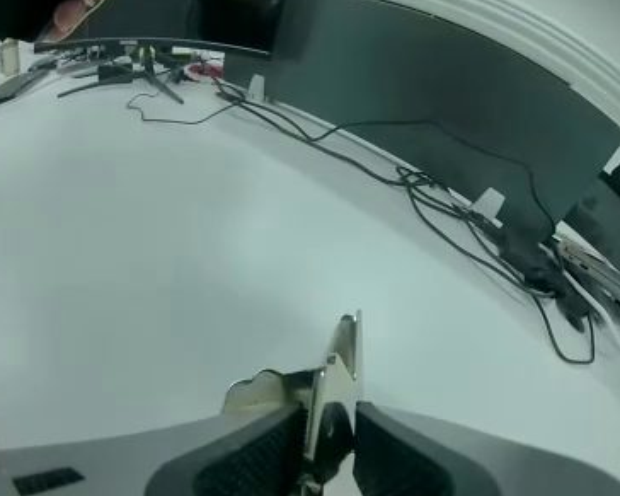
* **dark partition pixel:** (472, 103)
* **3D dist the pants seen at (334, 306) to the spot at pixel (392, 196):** No pants visible.
